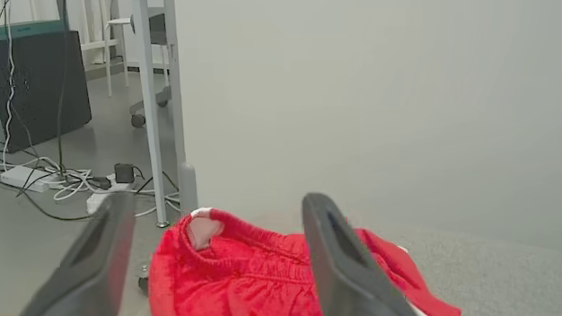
Input: The garment at (242, 295) is how far from the camera? No need to be exact.
Output: 1 ft
Input: The spot at pixel (57, 243) is how far from the camera? No need to be exact.
Output: 4 ft
Input: The spot at pixel (11, 172) is how far from the camera? No need to be exact.
Output: 5 ft
